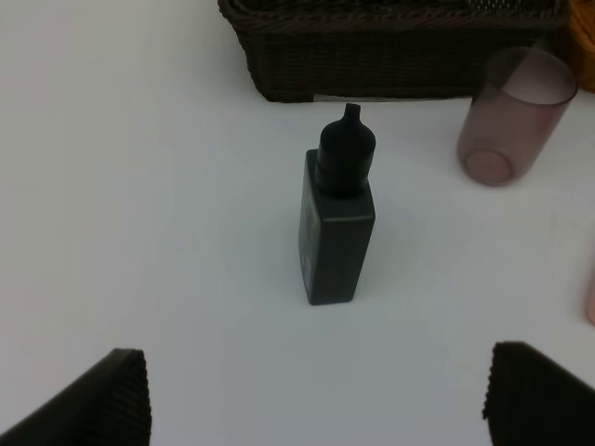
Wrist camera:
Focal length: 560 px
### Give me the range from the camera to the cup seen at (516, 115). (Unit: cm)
42.6 cm

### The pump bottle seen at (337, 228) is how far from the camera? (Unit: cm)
33.3 cm

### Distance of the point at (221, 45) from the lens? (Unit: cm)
59.6 cm

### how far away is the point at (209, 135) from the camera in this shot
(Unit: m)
0.514 m

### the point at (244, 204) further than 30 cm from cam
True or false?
true

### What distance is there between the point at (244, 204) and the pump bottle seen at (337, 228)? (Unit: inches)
6.0 in

